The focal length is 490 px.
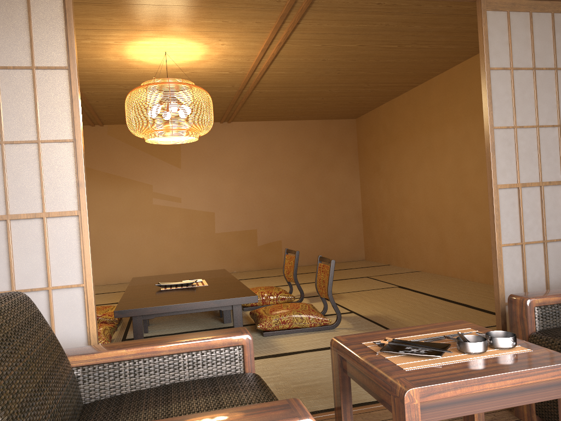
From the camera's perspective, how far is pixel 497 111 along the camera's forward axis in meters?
3.48

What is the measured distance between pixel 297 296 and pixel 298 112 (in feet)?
11.3

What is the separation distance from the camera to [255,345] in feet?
11.5

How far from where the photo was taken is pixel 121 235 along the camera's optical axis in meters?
7.67

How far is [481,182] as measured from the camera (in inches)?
209

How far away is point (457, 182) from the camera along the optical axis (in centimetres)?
576

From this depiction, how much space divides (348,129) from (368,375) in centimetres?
752

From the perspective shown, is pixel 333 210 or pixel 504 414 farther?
pixel 333 210

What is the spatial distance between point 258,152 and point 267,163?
222 millimetres

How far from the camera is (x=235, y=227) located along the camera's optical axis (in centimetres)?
808

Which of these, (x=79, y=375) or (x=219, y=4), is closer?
(x=79, y=375)

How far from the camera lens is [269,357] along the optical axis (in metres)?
3.19

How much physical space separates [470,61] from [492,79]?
215cm

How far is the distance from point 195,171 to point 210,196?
0.47 meters

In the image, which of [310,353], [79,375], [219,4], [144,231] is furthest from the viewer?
[144,231]

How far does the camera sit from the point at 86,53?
440 centimetres

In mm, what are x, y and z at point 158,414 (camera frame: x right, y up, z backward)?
(-339, -539, -1350)

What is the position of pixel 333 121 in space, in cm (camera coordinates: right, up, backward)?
(93, 171, -848)

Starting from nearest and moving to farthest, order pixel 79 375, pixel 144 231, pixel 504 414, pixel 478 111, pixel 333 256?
pixel 79 375, pixel 504 414, pixel 478 111, pixel 144 231, pixel 333 256

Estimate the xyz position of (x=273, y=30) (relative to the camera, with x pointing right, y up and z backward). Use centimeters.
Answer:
(-6, 160, -411)

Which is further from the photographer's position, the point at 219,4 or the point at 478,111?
the point at 478,111

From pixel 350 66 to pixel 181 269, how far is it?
4274mm

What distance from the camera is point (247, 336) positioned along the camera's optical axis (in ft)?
5.60
